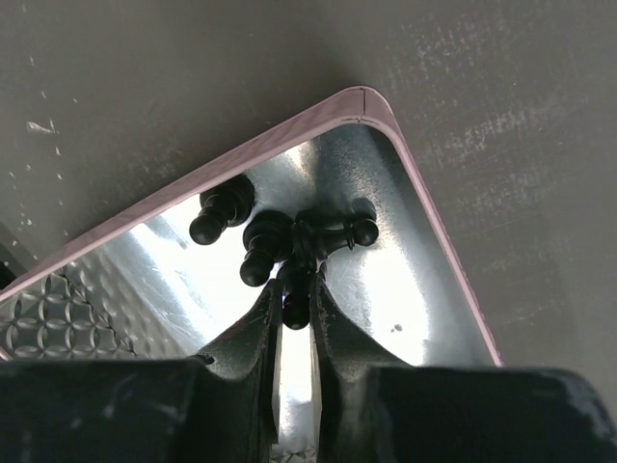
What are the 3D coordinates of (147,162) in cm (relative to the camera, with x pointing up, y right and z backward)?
(3.0, -6.7, -15.6)

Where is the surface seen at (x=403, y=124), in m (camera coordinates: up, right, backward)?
(0.040, 0.035, -0.138)

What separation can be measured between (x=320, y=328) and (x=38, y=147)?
14.8 centimetres

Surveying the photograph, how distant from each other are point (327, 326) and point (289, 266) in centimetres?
5.7

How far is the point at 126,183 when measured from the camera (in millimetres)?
162

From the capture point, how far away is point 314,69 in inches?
5.22

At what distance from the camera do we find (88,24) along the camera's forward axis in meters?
0.14

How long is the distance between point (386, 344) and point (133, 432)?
16.4 centimetres

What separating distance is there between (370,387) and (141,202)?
15.1 cm

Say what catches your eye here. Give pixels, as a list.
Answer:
- pink tray (347,101)

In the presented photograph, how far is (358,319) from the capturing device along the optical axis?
17.7cm

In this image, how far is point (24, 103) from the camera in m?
0.15

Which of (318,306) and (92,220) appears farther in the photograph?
(92,220)

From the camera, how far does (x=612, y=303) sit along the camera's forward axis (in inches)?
6.28

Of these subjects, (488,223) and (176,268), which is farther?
(176,268)

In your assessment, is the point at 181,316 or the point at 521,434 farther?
the point at 181,316

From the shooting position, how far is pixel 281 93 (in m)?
0.14

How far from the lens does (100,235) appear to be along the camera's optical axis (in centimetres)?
12.1
